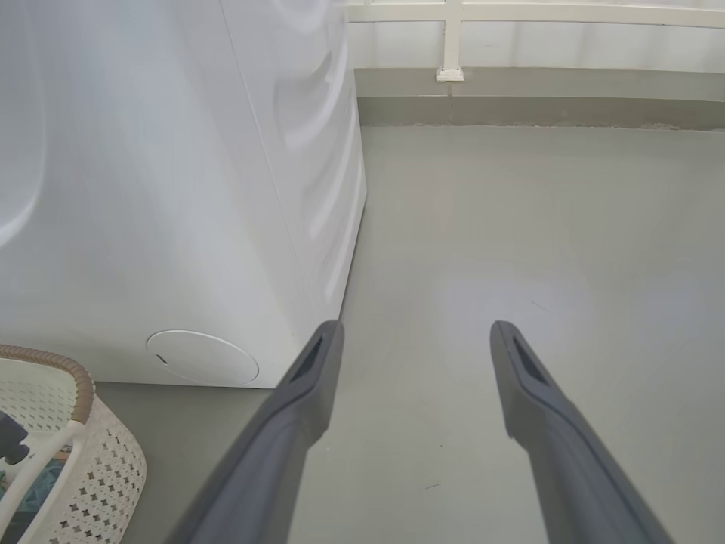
Q: Is the spot at (121, 75) nearer to the camera than the spot at (11, 288), or the other way round?
A: spot at (121, 75)
Q: Compute the depth of the spot at (127, 403) in camera coordinates. Measure in inches.
A: 17.5
Q: Is the spot at (664, 332) or is the spot at (520, 56) the farther one from the camera?
A: spot at (520, 56)
